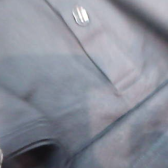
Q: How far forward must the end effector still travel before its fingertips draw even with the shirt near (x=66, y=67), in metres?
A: 0.087 m
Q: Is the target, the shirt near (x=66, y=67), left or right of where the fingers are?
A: Left
